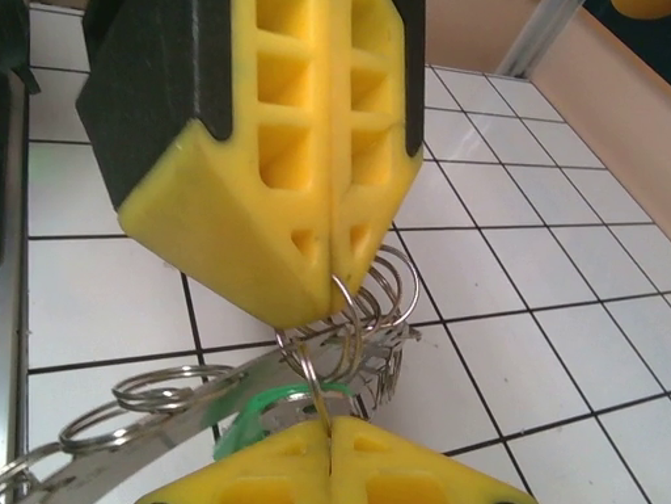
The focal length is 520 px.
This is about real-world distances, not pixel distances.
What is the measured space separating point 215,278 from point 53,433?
9.25 inches

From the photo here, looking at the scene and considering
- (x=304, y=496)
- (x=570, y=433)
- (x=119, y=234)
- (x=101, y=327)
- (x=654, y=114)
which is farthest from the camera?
(x=654, y=114)

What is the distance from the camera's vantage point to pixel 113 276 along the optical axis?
0.343 metres

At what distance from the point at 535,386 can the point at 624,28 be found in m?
0.587

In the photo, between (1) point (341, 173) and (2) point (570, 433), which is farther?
(2) point (570, 433)

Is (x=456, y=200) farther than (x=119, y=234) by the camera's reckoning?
Yes

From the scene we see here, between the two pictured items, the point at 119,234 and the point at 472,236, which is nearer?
the point at 119,234

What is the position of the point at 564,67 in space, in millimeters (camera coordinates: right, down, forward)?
(361, -290, 827)

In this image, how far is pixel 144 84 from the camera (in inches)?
3.21

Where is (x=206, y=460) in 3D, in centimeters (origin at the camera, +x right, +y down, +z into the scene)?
(-7.4, 11.8, 29.0)

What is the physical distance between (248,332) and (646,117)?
0.651m

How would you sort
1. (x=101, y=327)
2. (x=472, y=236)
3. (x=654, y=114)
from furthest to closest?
1. (x=654, y=114)
2. (x=472, y=236)
3. (x=101, y=327)

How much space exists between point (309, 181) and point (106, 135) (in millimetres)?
41

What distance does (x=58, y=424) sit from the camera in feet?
0.892

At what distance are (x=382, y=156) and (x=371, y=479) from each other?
5.7 cm

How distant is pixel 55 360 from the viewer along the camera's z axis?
29.4 cm

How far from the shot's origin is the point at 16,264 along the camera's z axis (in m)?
0.326

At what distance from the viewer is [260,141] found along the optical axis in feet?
0.268

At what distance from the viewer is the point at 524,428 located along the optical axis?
0.385 metres

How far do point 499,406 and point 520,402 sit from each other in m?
0.022

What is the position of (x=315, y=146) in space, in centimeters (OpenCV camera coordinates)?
(-0.3, -1.7, 8.6)

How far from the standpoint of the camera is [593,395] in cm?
43.3

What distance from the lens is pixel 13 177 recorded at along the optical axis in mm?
365
